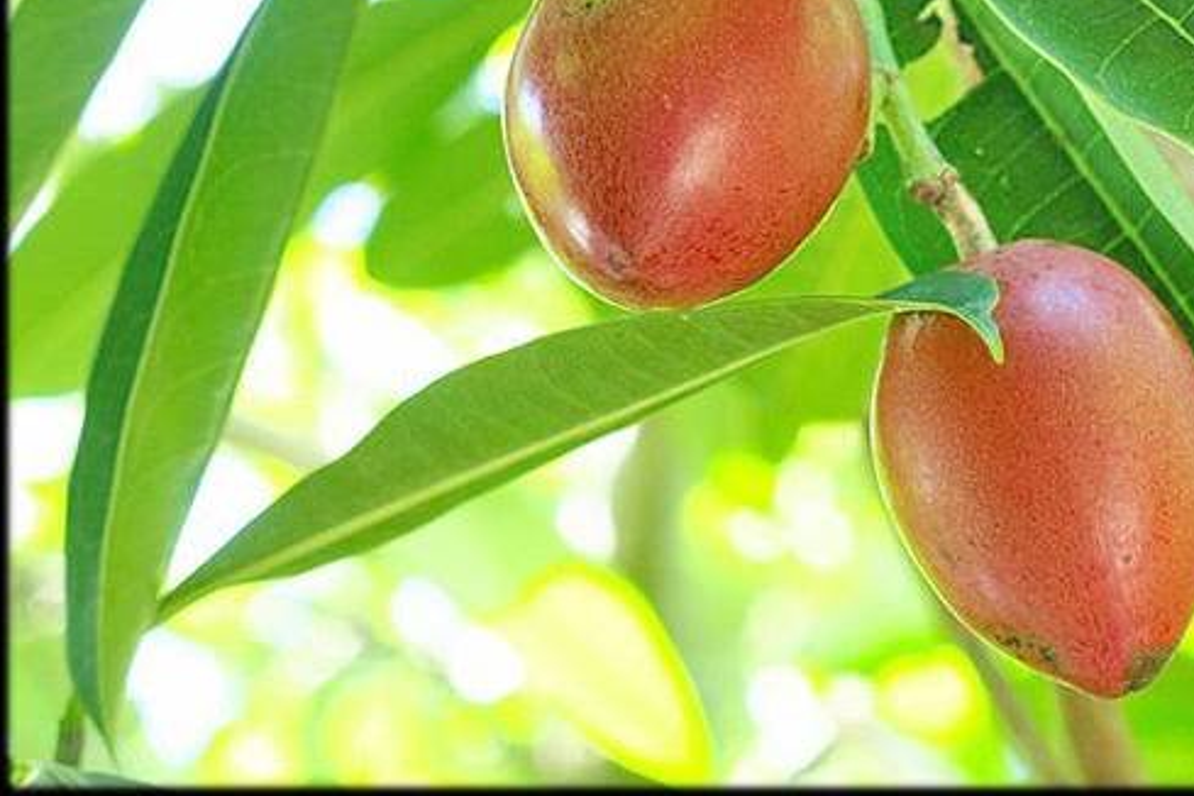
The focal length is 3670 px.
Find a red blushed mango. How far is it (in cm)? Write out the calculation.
Position in the image: (1056, 467)
Endpoints: (1002, 247), (1114, 692)
Size in the image = √((1114 − 1002)² + (692 − 247)²) = 459 px
Actual size ≈ 8.6 cm
Depth = focal length × actual size ÷ size in the image = 3670 × 8.6 ÷ 459 = 68.8 cm
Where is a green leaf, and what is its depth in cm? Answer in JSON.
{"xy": [206, 282], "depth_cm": 78.8}
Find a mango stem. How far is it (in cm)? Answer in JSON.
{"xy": [885, 67], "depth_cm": 74.8}
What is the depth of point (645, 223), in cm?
68.2
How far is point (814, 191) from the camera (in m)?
0.688
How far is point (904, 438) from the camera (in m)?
0.696
